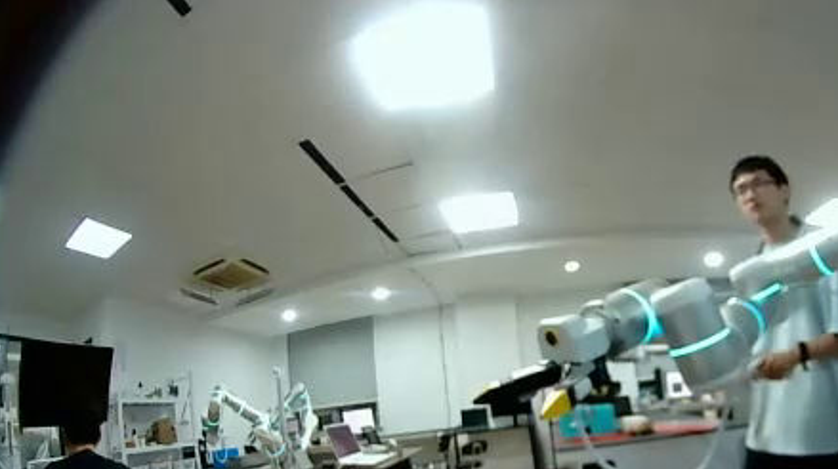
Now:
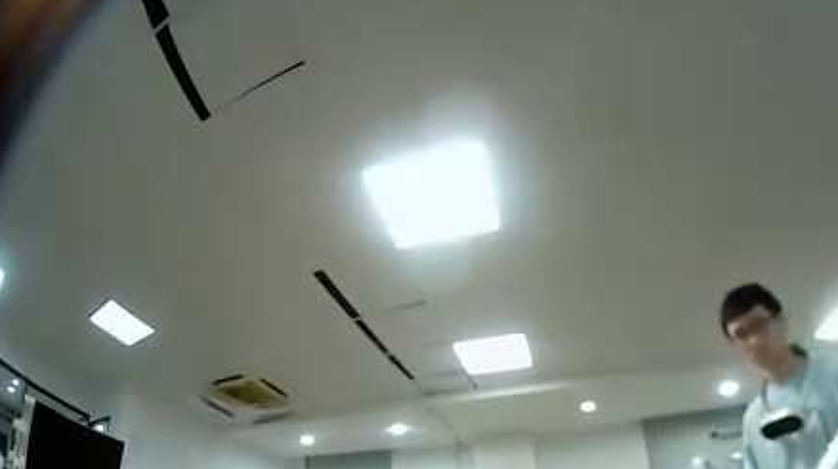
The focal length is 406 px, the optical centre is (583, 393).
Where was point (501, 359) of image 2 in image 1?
[487, 217]
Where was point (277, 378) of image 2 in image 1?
[258, 256]
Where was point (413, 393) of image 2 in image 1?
[396, 256]
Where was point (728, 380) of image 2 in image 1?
[713, 252]
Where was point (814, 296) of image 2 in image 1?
[812, 183]
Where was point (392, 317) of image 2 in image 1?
[377, 180]
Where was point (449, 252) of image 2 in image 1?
[439, 112]
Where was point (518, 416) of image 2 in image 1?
[501, 275]
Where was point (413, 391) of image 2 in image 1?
[396, 254]
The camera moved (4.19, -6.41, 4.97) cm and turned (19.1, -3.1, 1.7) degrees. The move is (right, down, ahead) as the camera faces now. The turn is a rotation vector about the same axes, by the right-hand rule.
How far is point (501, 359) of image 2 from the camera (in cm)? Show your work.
Same point in image 1: (487, 217)
Lens distortion: too large to triangulate
Depth by eye ≈ 349.6 cm
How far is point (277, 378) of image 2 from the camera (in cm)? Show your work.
Same point in image 1: (258, 256)
Lens distortion: too large to triangulate
Depth by eye ≈ 300.1 cm
